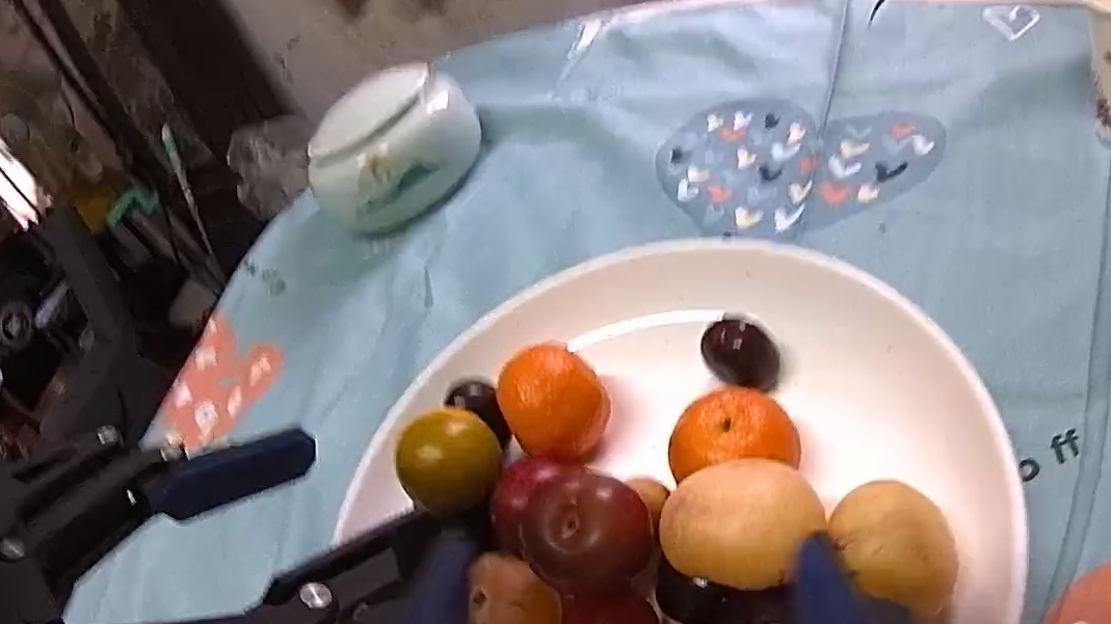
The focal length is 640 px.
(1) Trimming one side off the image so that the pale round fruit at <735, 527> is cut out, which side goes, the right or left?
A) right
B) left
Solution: A) right
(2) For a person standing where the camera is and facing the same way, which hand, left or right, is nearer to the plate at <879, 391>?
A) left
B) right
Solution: B) right
